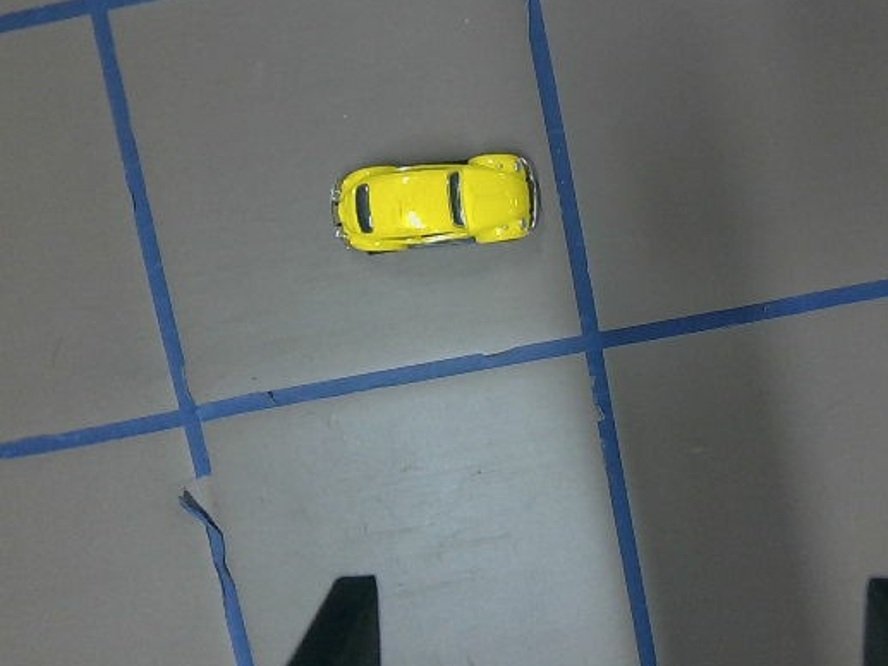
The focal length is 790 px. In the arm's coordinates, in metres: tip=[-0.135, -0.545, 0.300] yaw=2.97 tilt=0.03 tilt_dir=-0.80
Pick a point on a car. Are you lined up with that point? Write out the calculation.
Car: pixel (433, 205)
Going straight down, the gripper lands at: (589, 363)
Offset right in the picture ~ -0.083 m
Offset up in the picture ~ 0.090 m
Picture right, in the arm's axes = (cos(yaw), sin(yaw)) = (cos(2.97), sin(2.97)) = (-0.985, 0.171)
Picture up, in the arm's axes = (-sin(yaw), cos(yaw)) = (-0.171, -0.985)
Move = offset right * picture right + offset up * picture up = -0.083 * (-0.985, 0.171) + 0.090 * (-0.171, -0.985) = (0.066, -0.103) m
Target = tip + move = (-0.135, -0.545) + (0.066, -0.103) = (-0.069, -0.648) m
Length of the move = sqrt(0.066**2 + (-0.103)**2) = 0.122 m
Lined up (within 0.02 m)? 0.122 >= 0.02, so no
